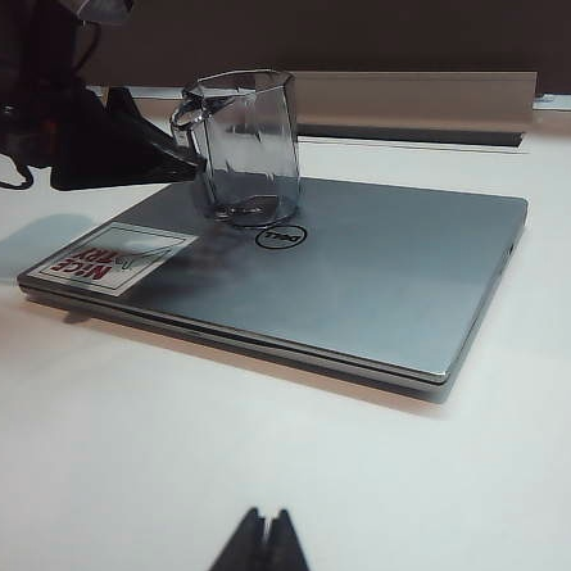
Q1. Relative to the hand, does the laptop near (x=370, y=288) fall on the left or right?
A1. right

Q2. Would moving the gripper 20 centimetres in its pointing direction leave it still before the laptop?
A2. Yes.

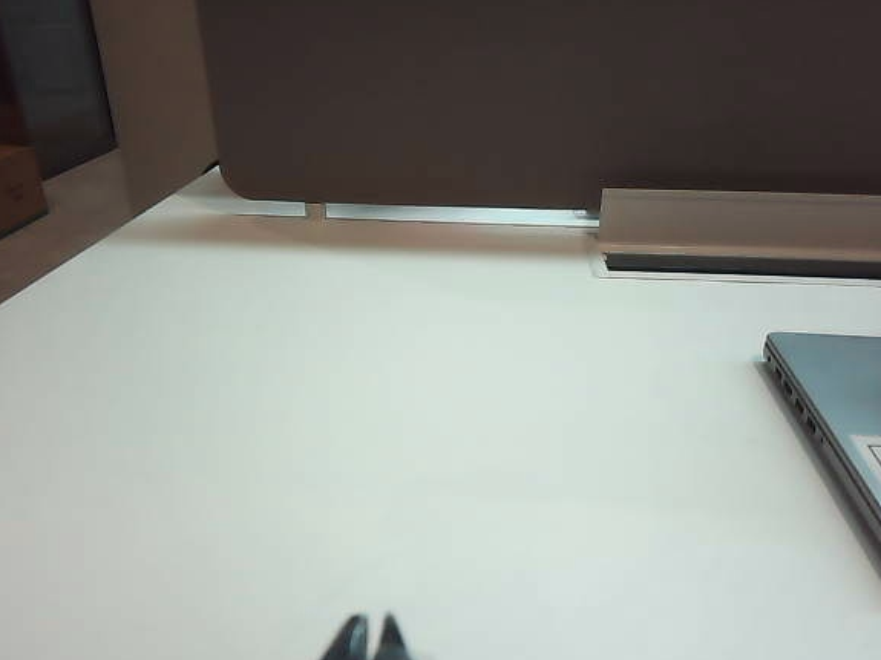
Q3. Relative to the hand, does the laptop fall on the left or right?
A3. right

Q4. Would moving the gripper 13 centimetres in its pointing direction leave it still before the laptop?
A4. Yes.

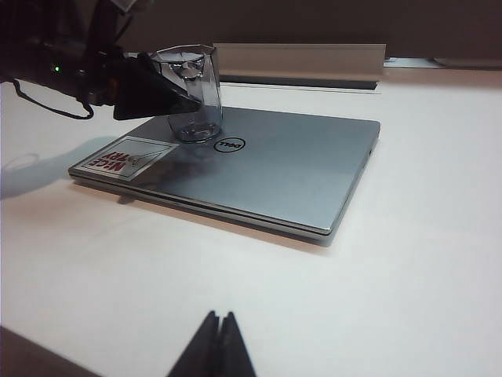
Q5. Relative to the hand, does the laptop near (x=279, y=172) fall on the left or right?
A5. right

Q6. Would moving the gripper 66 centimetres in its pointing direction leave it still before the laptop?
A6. No.

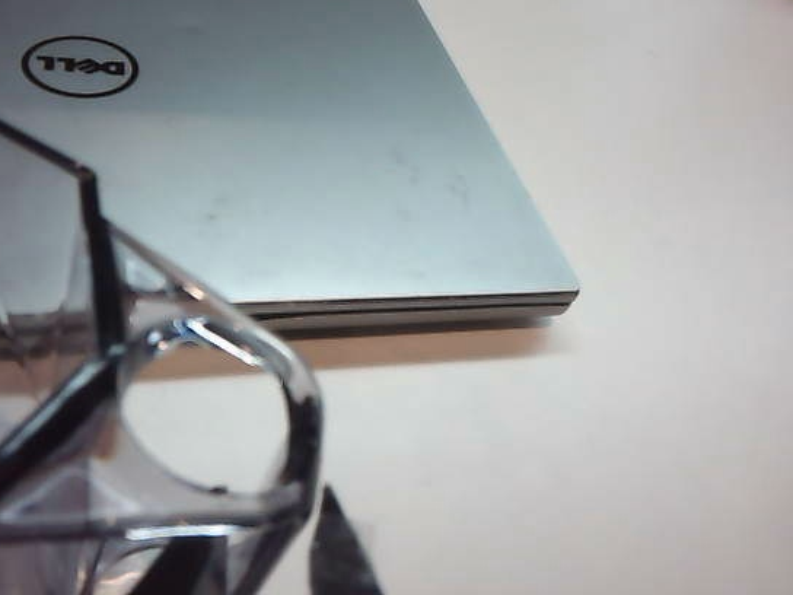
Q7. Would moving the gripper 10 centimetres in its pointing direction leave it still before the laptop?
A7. Yes.

